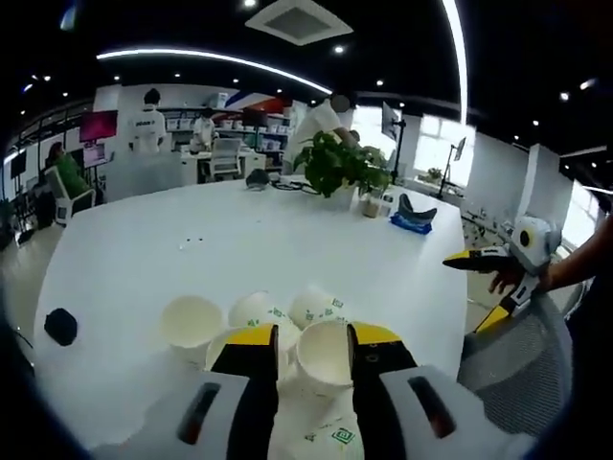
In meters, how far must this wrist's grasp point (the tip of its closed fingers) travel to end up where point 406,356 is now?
0.071

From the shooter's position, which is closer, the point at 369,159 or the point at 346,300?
the point at 346,300

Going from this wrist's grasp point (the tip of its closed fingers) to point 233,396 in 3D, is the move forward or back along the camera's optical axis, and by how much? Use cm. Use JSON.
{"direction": "back", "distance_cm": 7.7}

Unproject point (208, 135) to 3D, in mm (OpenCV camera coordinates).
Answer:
(-2051, -1883, 3369)

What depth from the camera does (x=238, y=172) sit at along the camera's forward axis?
2947mm

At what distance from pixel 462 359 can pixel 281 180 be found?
45.79 inches

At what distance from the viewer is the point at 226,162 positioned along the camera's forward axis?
2.724 meters

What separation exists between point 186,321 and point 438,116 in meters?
5.929

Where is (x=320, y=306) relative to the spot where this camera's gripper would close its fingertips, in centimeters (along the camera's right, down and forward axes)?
(1.4, 4.8, 12.7)

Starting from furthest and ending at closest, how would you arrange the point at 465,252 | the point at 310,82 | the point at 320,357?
the point at 310,82
the point at 465,252
the point at 320,357

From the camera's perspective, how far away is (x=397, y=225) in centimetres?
77.1

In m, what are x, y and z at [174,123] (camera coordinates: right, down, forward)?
(-3.190, -2.500, 3.472)

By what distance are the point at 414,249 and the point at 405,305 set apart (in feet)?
0.959

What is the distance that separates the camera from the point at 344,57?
295.0 cm

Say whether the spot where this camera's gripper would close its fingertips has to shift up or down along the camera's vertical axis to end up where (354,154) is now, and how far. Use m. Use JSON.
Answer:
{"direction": "up", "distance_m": 0.339}

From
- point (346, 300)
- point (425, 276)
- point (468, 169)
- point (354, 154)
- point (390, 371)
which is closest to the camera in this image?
point (390, 371)

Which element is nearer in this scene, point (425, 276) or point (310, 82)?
point (425, 276)

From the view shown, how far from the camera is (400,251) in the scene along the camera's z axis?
56.7 centimetres

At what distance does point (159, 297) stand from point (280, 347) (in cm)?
24.7

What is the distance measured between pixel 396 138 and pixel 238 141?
2.195m

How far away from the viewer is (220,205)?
2.387ft

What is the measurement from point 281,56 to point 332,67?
118.0cm

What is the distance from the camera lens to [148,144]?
1.486m

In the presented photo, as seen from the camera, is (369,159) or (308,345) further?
(369,159)

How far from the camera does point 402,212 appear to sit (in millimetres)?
755

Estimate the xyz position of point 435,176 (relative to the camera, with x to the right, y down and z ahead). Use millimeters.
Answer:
(2492, -1069, 3437)

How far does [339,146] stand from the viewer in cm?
75.6
